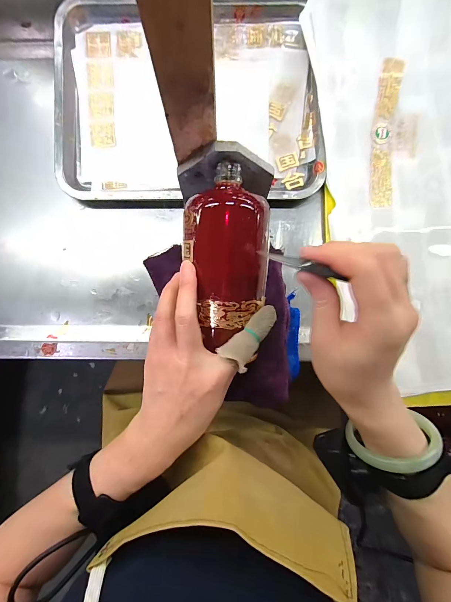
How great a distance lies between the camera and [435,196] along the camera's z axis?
382mm

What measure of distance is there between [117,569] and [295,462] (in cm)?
27.1

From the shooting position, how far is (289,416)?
0.452 m

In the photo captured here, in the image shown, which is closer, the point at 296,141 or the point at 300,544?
the point at 300,544

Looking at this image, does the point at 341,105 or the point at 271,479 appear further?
the point at 341,105

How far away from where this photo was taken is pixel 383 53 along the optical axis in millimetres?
395

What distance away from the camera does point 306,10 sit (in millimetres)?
383

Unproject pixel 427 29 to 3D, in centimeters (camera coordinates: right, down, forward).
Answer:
(25.5, -34.2, 39.7)

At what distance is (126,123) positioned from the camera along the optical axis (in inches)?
15.50

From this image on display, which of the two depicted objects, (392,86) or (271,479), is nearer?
(271,479)

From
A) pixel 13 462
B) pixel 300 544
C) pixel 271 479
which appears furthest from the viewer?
pixel 13 462

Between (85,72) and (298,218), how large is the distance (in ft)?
1.117

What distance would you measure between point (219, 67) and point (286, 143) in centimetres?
12.9

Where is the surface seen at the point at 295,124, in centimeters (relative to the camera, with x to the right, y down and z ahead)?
(9.0, -22.9, 39.7)

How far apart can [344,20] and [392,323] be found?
0.417 metres

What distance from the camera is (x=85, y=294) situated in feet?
1.234

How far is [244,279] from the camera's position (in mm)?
276

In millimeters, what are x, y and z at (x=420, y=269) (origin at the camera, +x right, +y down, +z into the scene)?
(243, -38, 374)

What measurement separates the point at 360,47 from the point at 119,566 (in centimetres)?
59.8

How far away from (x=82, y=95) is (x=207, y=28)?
0.307 meters

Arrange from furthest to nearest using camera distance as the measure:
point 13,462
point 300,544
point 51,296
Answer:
1. point 13,462
2. point 51,296
3. point 300,544

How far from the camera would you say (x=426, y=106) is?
39.4 centimetres

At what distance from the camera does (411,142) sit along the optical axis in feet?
1.283
